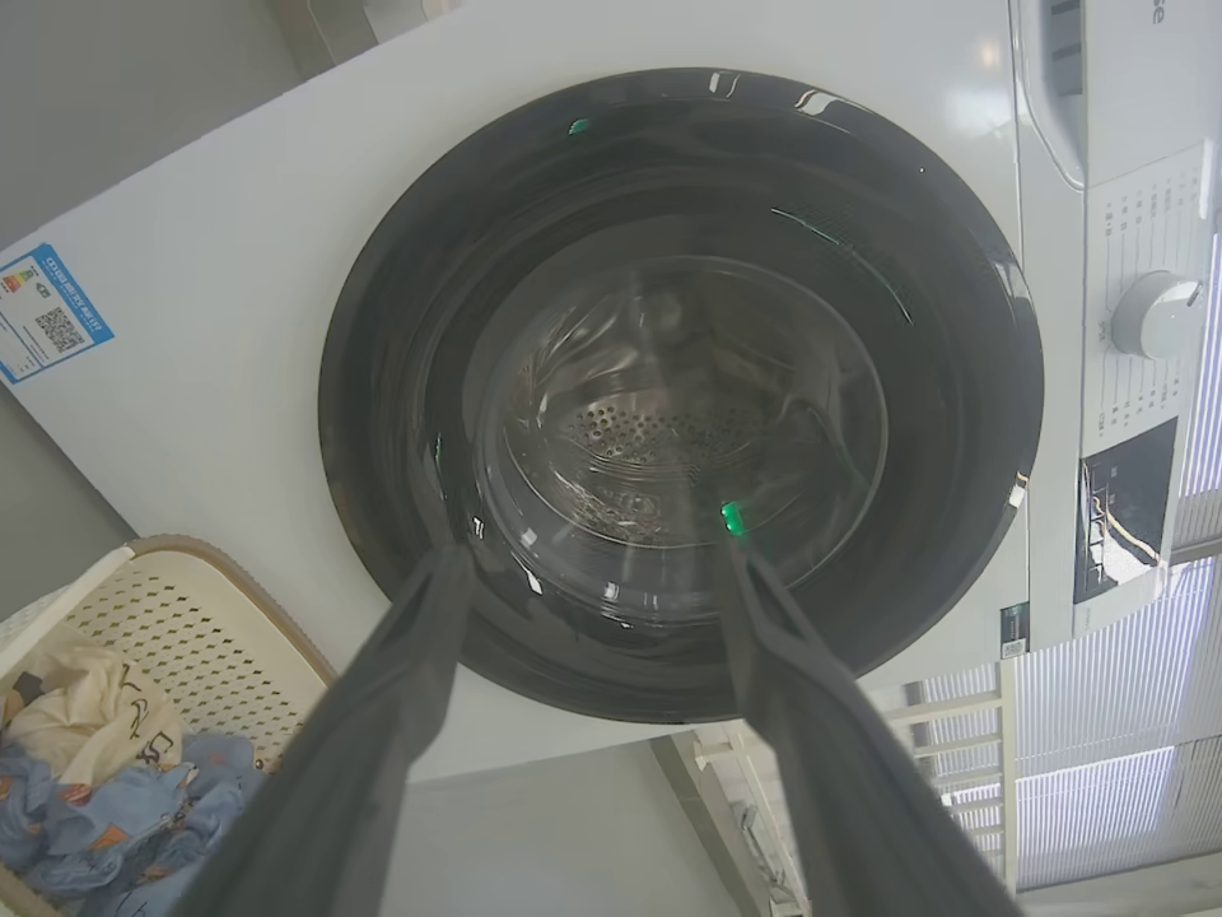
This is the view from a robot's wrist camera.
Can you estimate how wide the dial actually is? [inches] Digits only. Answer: 1.9
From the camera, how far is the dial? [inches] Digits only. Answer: 14.8
